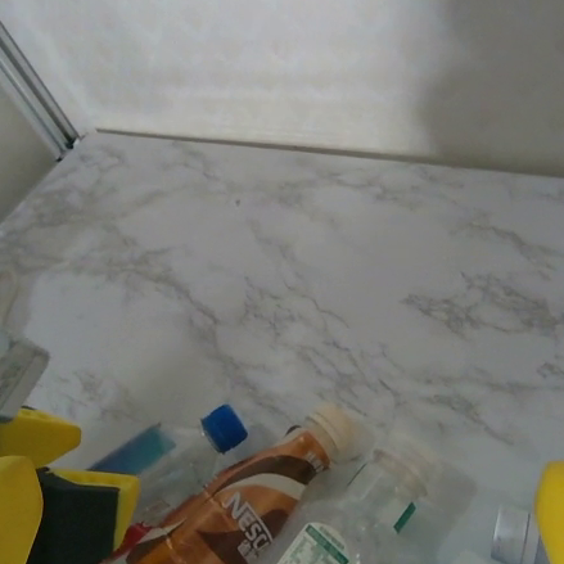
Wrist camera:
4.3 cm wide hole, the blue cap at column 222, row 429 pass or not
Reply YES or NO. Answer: YES
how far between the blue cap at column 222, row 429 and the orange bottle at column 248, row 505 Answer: Approximately 6.5 cm
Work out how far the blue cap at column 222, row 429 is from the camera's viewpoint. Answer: Approximately 35.6 cm
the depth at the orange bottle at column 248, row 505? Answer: Approximately 30.4 cm
